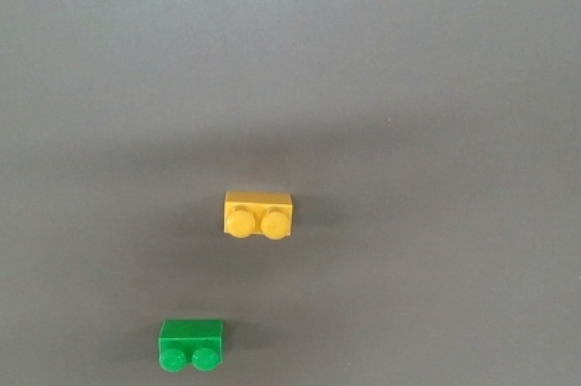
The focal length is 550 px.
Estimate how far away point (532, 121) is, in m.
0.528
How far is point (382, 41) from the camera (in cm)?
49.6
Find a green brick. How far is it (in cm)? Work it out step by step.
Pixel: (193, 345)
Endpoints: (158, 345), (223, 345)
Span in the image = 223 - 158 = 65 px
Actual span: about 6.5 cm
Depth = focal length * actual span / span in the image = 550 * 6.5 / 65 = 55.0 cm
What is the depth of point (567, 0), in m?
0.493
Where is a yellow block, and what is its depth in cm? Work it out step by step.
Pixel: (260, 216)
Endpoints: (223, 213), (292, 216)
Span in the image = sqrt((292 - 223)^2 + (216 - 213)^2) = 69 px
Actual span: about 6.3 cm
Depth = focal length * actual span / span in the image = 550 * 6.3 / 69 = 50.2 cm
